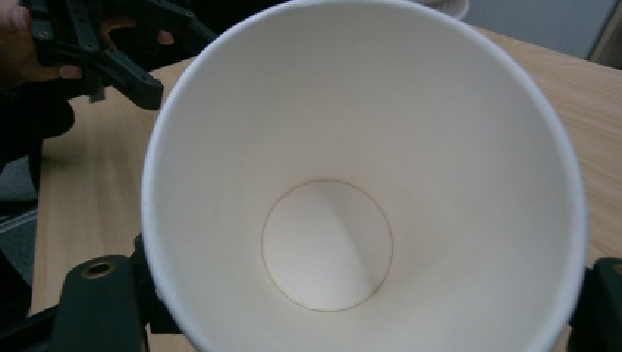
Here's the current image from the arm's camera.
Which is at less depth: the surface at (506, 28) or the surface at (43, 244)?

The surface at (43, 244)

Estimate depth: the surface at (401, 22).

About 7.8 cm

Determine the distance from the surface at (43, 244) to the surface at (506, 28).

About 176.6 cm

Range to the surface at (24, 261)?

About 99.0 cm

